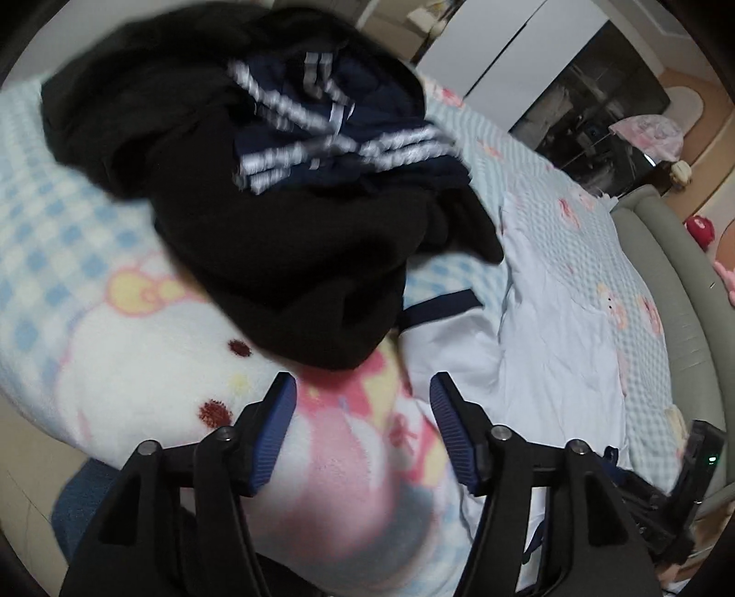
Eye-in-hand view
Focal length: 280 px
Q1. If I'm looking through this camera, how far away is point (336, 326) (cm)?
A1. Roughly 12.1 centimeters from the viewpoint.

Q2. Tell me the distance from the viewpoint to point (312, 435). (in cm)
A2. Point (312, 435) sits about 12.3 centimeters away.

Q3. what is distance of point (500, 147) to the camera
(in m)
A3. 0.757 meters.

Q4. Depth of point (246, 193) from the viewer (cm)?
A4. 12.1 centimeters from the camera.

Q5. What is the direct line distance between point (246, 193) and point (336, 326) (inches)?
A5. Best guess: 3.0 inches.

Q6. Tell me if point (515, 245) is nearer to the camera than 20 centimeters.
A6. Nope

